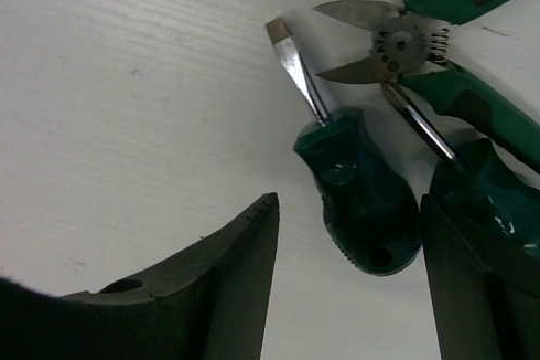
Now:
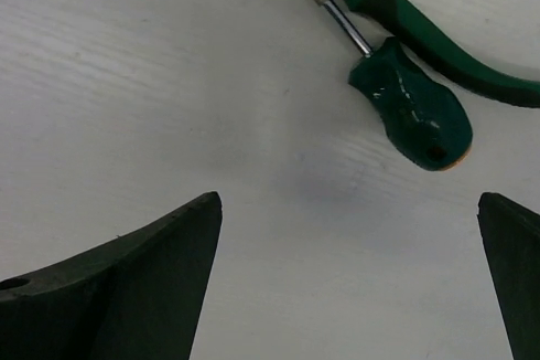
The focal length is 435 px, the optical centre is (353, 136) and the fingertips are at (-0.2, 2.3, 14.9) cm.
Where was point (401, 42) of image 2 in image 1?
[495, 143]
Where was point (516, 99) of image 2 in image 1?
out of view
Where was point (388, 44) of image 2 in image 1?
[480, 159]
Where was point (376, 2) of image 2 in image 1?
[467, 107]
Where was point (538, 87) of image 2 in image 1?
out of view
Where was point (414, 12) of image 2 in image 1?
[515, 117]
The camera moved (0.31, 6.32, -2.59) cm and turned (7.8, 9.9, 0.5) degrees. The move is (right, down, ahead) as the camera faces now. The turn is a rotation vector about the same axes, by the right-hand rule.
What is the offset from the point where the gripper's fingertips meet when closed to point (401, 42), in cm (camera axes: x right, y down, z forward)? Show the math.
In image 1: (495, 143)
Lens distortion: small
Corrected for the turn = (495, 143) rotated by (-7.8, -9.9, -0.5) degrees = (417, 201)
Disparity in y = 201 - 42 = 159 px
Pixels from centre = 201 - 136 = 65 px
Depth = (focal length * move down - pixels from centre * move ahead) / disparity = (435 * 6.32 - 65 * (-2.59)) / 159 = (2749.2 - (-168.35)) / 159 = 2917.55 / 159 = 18.3 cm
Right of the camera = (x - centre x) * depth / focal length = (401 - 353) * 18.3 / 435 = 2.0 cm
Down from the camera = (y - centre y) * depth / focal length = (42 - 136) * 18.3 / 435 = -4.0 cm
Offset = (right, down, depth) - fingertips = (2.0, -4.0, 18.3) - (-0.2, 2.3, 14.9) = (2.2, -6.3, 3.4) cm
Would closing now pinch that exact spot? no
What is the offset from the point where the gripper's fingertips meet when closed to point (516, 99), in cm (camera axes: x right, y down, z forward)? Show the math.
In image 1: out of view, so can't triangulate
Depth by eye: about 19.3 cm
Right of the camera = (x - centre x) * depth / focal length = (516 - 353) * 19.3 / 435 = 7.2 cm
Down from the camera = (y - centre y) * depth / focal length = (99 - 136) * 19.3 / 435 = -1.6 cm
Offset = (right, down, depth) - fingertips = (7.2, -1.6, 19.3) - (-0.2, 2.3, 14.9) = (7.4, -3.9, 4.4) cm
Would closing now pinch that exact spot? no
